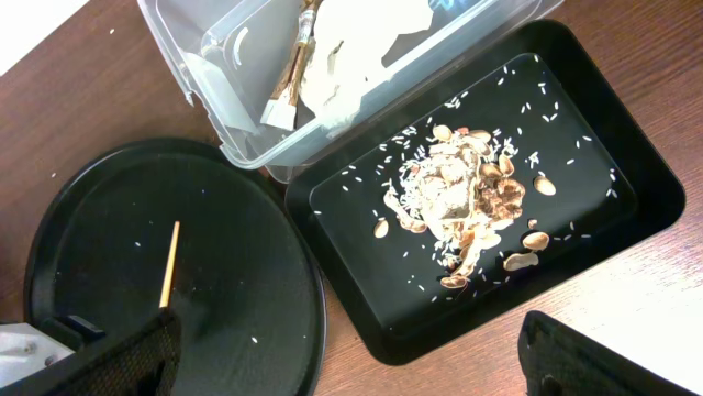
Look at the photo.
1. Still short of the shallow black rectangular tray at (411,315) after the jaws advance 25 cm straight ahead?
no
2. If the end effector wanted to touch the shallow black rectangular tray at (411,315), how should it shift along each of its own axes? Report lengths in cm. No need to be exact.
6 to the right; 17 down; 19 forward
